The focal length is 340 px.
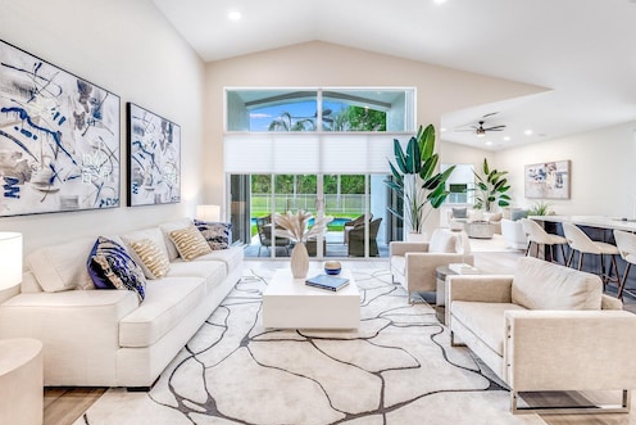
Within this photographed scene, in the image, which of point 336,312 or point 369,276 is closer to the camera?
point 336,312

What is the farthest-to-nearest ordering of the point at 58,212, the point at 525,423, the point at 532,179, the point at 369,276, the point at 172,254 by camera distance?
the point at 532,179 → the point at 369,276 → the point at 172,254 → the point at 58,212 → the point at 525,423

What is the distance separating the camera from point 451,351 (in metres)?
2.79

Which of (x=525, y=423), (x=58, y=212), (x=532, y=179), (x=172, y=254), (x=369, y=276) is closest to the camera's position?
(x=525, y=423)

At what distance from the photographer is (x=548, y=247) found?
5503mm

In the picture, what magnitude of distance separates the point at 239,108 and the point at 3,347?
4827mm

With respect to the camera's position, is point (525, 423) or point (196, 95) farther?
point (196, 95)

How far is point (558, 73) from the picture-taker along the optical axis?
486cm

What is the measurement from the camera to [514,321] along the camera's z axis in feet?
6.37

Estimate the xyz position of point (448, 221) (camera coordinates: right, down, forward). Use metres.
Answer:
(3.85, 0.23, 10.17)

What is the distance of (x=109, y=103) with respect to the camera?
3212mm

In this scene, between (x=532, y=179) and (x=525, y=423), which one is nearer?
(x=525, y=423)

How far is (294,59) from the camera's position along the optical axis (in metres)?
5.64

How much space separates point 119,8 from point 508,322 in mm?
4298

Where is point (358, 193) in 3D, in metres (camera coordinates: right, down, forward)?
(0.70, -0.36, 5.97)

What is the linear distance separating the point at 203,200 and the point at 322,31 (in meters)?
3.42

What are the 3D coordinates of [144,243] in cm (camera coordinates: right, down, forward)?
(-164, 28, 325)

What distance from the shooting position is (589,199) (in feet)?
24.6

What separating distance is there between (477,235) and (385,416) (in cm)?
833

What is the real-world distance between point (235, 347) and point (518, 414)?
78.6 inches

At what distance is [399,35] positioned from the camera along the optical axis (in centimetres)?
486

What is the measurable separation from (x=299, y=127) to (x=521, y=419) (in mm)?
4915

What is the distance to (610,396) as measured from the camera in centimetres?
222
